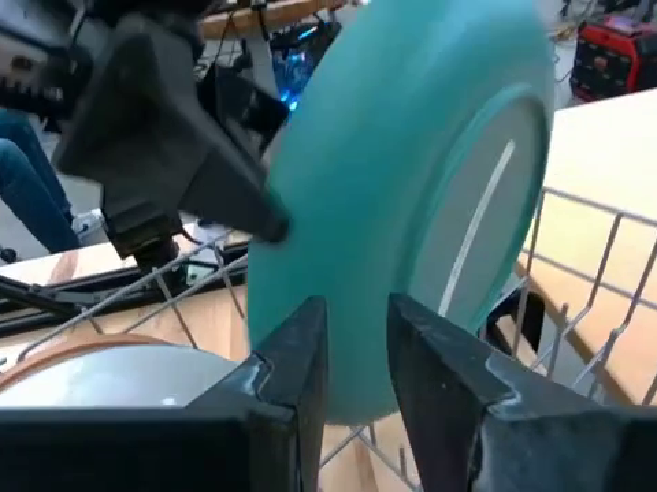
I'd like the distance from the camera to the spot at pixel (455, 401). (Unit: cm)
6.8 centimetres.

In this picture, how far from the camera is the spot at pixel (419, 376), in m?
0.084 metres.

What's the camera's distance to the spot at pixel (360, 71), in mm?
143 millimetres.

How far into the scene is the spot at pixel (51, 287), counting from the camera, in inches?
24.8 inches.

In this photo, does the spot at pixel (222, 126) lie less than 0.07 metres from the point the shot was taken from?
No.

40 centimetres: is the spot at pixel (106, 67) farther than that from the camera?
No.

